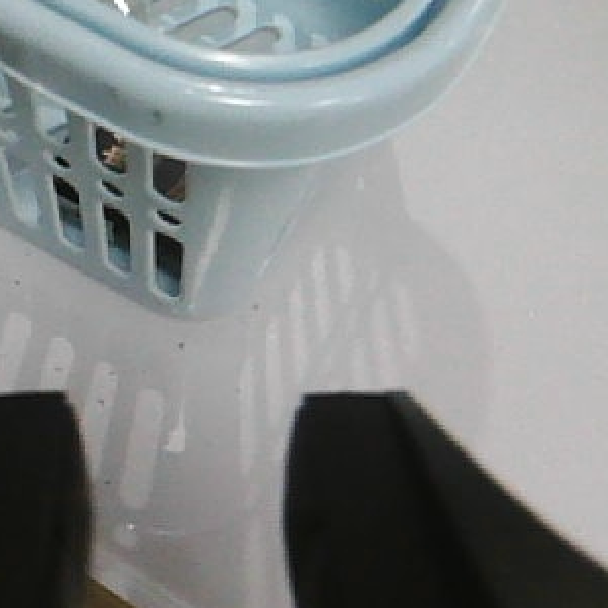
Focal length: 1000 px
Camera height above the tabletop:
35.0 cm
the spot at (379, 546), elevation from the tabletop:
25.9 cm
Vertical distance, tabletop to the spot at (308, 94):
18.8 cm
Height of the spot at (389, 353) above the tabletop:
0.0 cm
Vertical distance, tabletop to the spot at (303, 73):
18.7 cm
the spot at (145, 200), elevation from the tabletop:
9.7 cm
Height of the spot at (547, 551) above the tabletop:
26.8 cm
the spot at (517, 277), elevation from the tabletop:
0.0 cm
